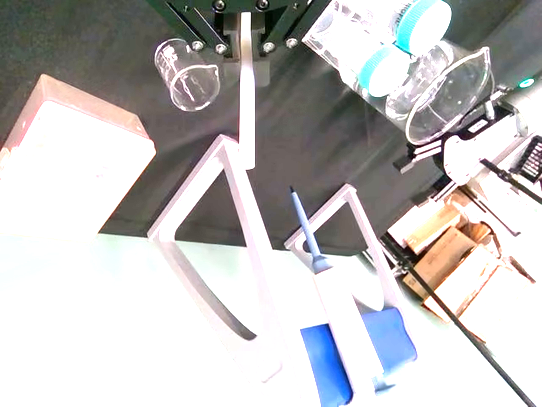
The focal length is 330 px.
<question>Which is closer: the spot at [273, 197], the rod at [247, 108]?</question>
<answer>The rod at [247, 108].</answer>
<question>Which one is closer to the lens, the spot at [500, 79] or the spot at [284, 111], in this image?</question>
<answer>The spot at [284, 111].</answer>
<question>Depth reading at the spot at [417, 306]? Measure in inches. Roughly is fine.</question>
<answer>67 in.</answer>
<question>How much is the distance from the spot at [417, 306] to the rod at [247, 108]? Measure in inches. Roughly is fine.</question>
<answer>72 in.</answer>
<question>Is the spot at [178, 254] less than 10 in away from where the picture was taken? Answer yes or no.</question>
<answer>No.</answer>
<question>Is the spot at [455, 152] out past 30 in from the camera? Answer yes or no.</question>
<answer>No.</answer>
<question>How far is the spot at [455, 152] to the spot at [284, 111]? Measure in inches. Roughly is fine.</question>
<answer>8 in.</answer>
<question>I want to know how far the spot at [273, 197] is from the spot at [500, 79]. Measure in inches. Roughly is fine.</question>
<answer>18 in.</answer>
